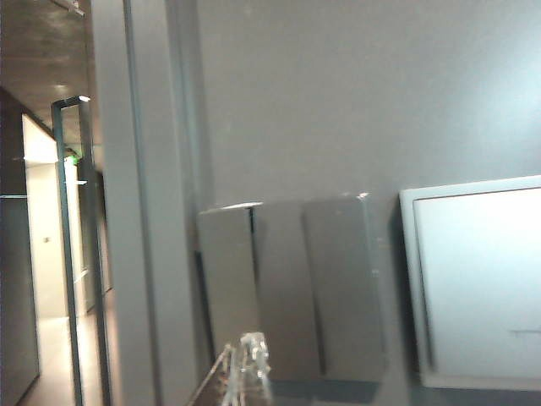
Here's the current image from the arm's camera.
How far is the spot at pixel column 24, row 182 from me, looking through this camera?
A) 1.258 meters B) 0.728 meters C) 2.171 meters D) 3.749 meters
D) 3.749 meters
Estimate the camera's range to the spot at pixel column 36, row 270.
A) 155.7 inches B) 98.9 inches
A) 155.7 inches
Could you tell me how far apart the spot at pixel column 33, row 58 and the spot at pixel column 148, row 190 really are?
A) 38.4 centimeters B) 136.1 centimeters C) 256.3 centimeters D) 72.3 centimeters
C) 256.3 centimeters
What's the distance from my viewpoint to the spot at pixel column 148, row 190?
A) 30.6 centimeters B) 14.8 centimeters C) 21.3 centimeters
C) 21.3 centimeters
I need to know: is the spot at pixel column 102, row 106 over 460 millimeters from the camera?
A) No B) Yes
A) No
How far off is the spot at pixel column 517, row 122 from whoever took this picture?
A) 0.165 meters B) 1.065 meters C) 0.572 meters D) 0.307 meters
A) 0.165 meters
